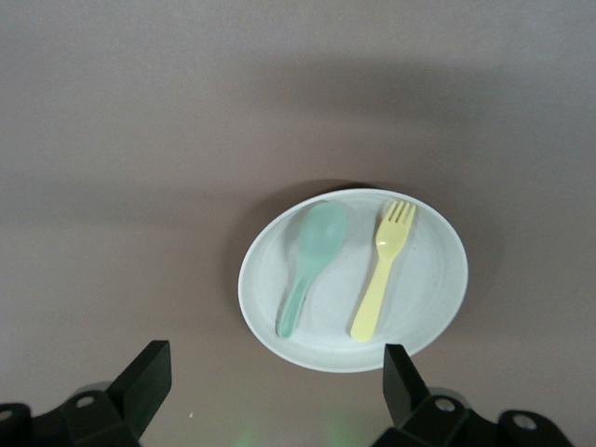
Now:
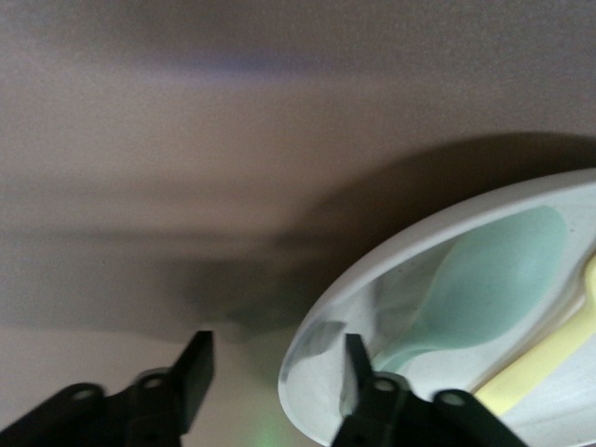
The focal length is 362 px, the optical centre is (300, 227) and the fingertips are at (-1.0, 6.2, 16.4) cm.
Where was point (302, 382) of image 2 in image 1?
[250, 297]
